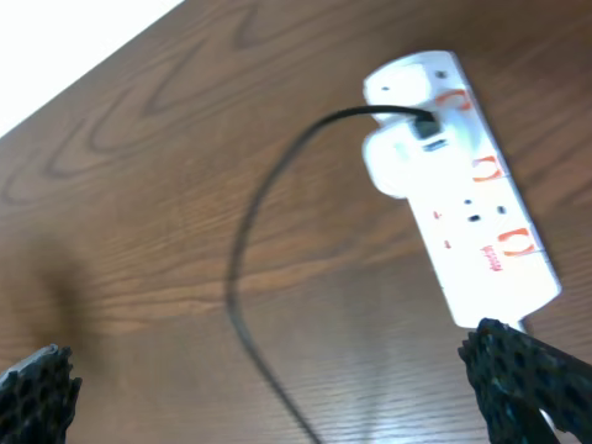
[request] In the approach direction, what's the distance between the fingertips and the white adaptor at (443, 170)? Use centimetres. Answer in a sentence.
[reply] The forward distance from the fingertips along the gripper's pointing direction to the white adaptor at (443, 170) is 18.0 centimetres.
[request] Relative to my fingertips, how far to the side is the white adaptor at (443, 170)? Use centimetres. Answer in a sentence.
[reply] The side offset from the fingertips to the white adaptor at (443, 170) works out to 12.2 centimetres to the right.
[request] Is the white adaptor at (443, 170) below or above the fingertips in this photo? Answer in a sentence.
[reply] The white adaptor at (443, 170) appears above the fingertips in the photo.
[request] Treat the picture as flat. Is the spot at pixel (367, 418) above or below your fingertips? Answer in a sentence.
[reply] In the picture, the spot at pixel (367, 418) is below the fingertips.
